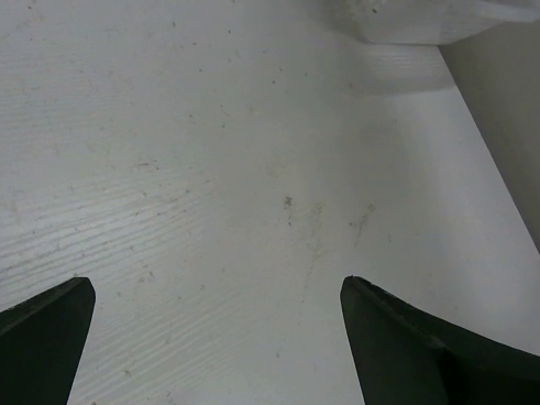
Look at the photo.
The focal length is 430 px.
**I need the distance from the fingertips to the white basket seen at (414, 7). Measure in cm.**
38.4

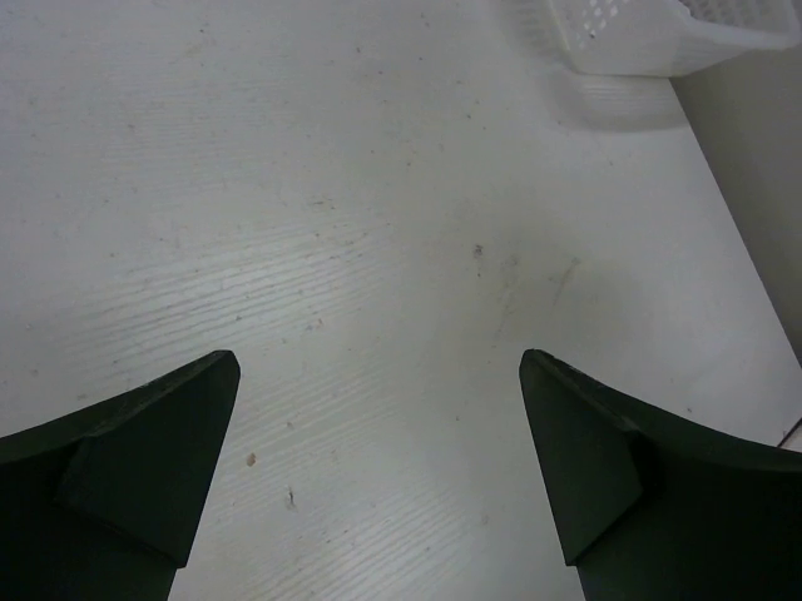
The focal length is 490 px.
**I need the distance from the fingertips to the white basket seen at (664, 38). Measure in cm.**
40.1

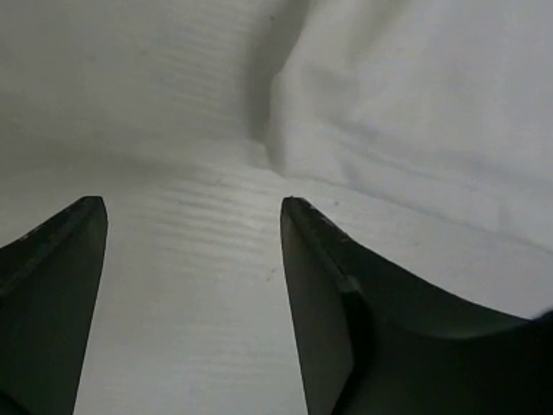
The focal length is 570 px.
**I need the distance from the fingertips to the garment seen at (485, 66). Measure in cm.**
10.9

